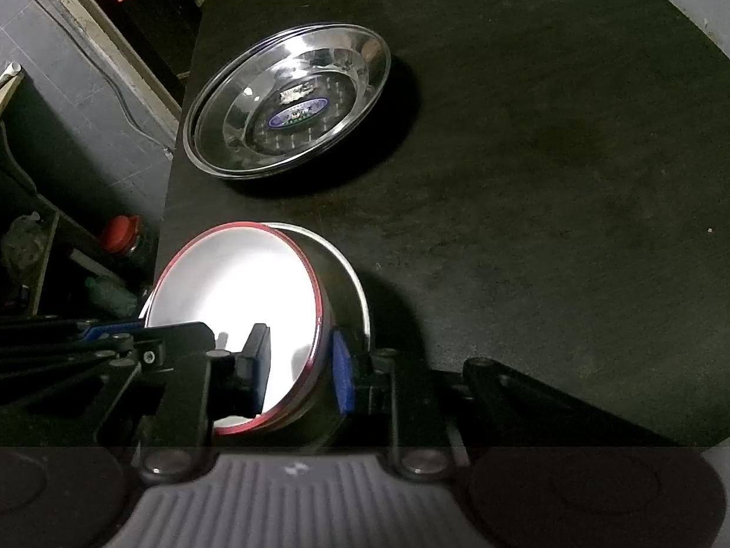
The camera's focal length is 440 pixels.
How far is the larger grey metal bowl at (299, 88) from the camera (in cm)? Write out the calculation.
Actual size ≈ 16.5 cm
Edge pixels: (190, 159), (383, 39)
Size in the image = √((383 − 190)² + (159 − 39)²) = 227 px
Distance = focal length × actual size / size in the image = 440 × 16.5 / 227 = 32.0 cm
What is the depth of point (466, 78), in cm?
29.5
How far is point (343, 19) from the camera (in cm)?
40.1
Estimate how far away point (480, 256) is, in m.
0.222
